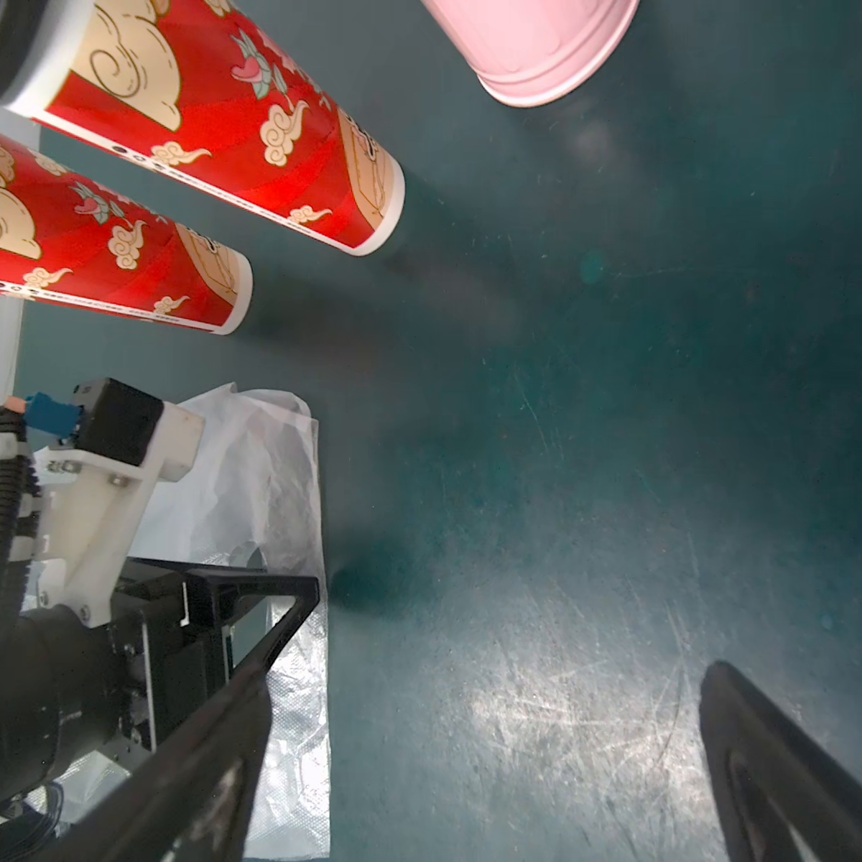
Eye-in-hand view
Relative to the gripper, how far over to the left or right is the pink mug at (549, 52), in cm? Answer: 3.3 right
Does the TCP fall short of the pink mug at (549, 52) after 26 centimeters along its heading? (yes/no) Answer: no
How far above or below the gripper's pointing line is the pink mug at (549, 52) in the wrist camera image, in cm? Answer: 13.1 up
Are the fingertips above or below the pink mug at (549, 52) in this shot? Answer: below
